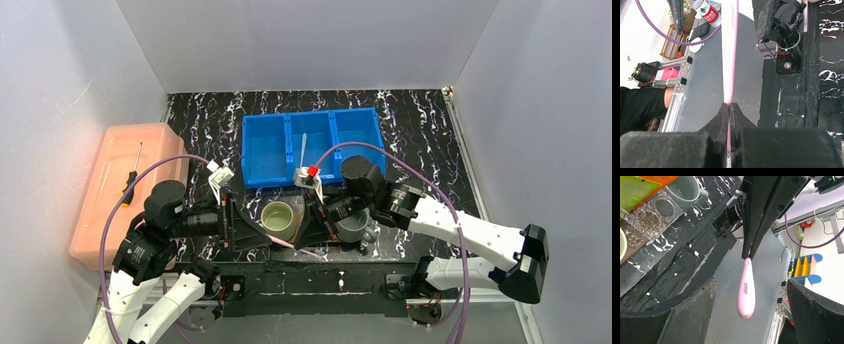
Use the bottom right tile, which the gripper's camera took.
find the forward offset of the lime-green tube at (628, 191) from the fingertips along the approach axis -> 0.140 meters.
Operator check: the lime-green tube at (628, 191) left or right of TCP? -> Easy: left.
